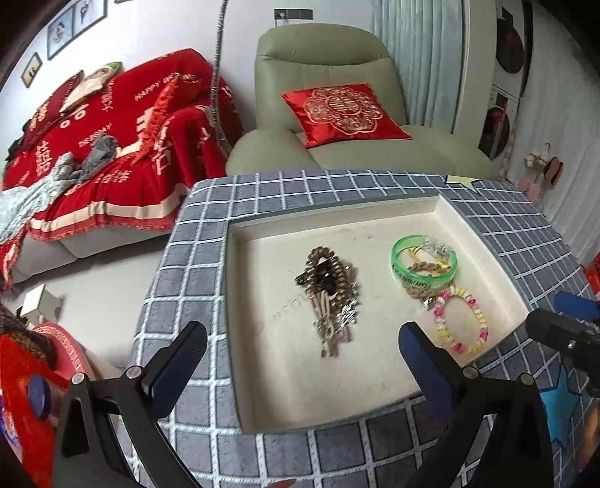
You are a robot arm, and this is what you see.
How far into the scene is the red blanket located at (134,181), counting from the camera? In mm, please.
680
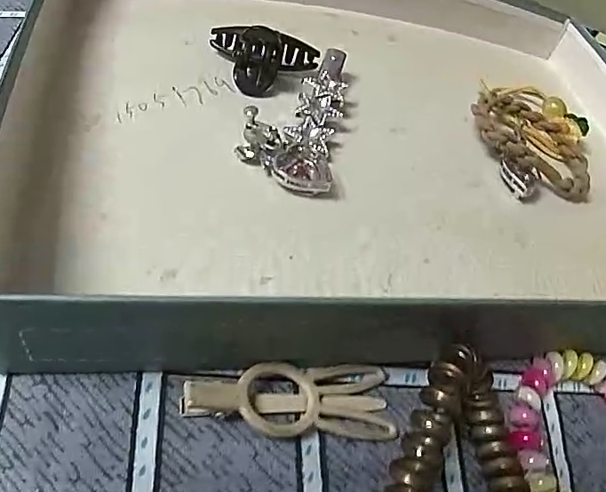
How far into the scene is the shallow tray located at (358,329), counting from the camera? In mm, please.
123
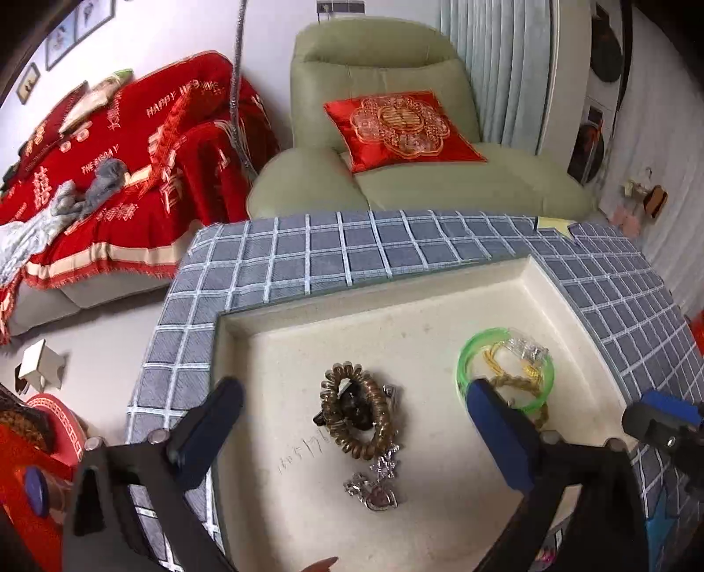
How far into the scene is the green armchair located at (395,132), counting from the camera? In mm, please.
665
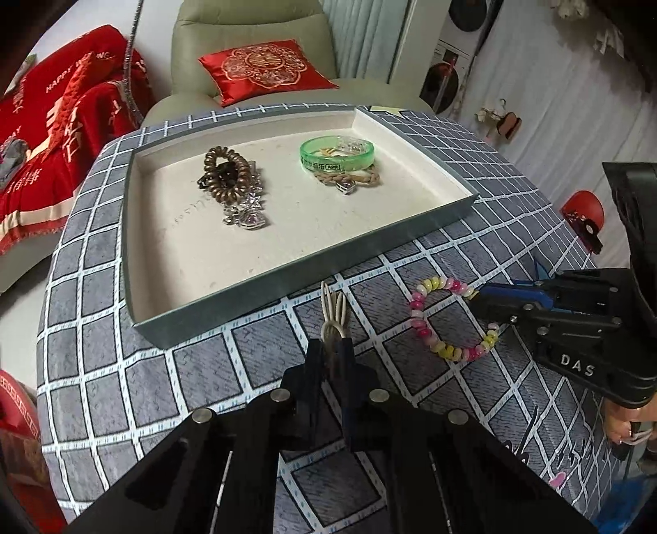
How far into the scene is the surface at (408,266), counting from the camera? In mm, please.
184
